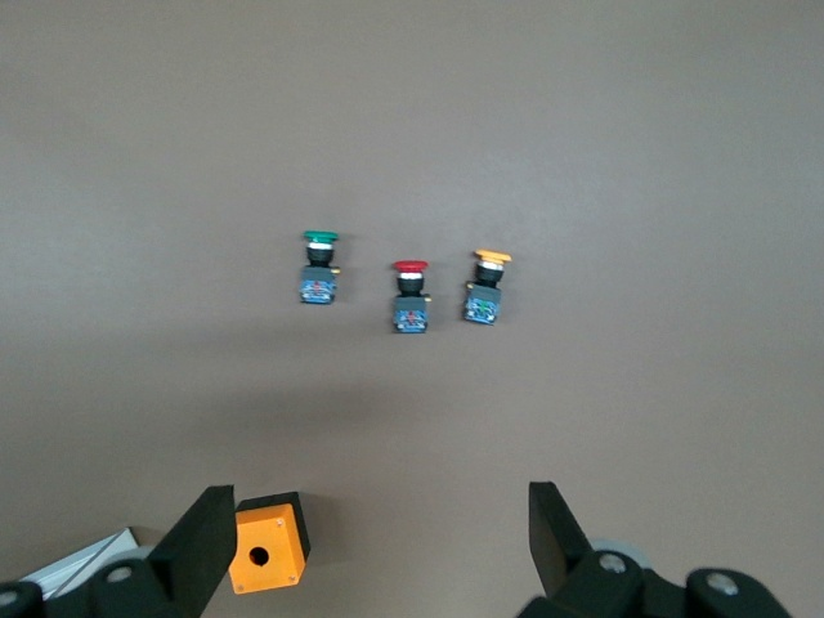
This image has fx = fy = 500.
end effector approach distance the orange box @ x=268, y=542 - 13.6 in
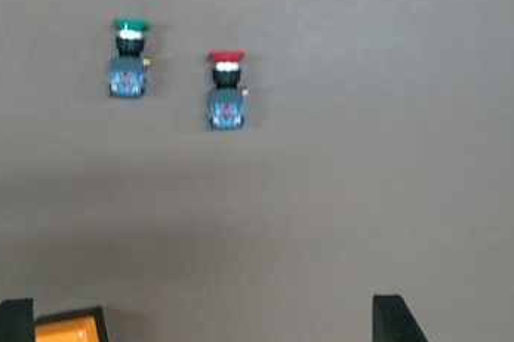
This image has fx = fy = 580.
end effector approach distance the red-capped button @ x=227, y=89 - 16.6 in
